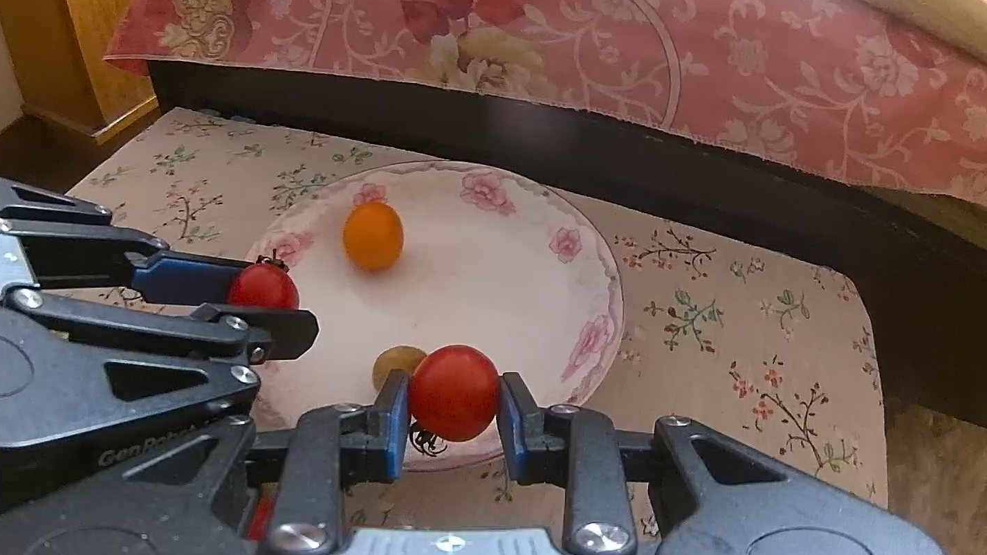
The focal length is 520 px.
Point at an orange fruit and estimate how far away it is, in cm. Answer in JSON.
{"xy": [373, 228], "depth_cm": 25.8}
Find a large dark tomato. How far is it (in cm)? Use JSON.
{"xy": [454, 384], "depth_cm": 13.4}
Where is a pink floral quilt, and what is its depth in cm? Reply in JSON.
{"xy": [700, 41], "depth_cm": 24.1}
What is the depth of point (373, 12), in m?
0.314
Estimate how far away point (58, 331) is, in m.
0.089
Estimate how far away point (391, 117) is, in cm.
35.1
